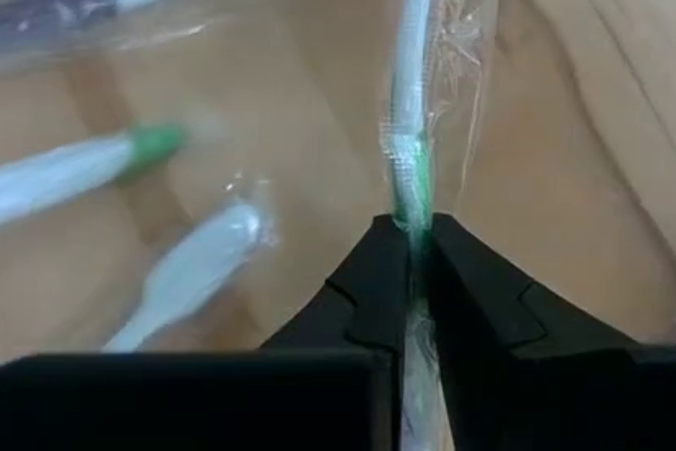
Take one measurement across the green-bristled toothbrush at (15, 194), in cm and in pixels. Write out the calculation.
Actual span ≈ 1.3 cm
Opposite edges: (5, 166), (24, 216)
Span in pixels = √((24 − 5)² + (216 − 166)²) = 53 px
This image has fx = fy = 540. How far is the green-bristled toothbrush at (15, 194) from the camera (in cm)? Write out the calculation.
Distance from the camera = focal length × actual span ÷ span in pixels = 540 × 1.3 ÷ 53 = 13.2 cm
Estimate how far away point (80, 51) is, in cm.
13.1
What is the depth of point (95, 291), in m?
0.129
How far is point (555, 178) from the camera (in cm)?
12.8
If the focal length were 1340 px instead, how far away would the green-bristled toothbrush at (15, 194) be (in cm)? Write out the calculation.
Distance from the camera = focal length × actual span ÷ span in pixels = 1340 × 1.3 ÷ 53 = 32.9 cm
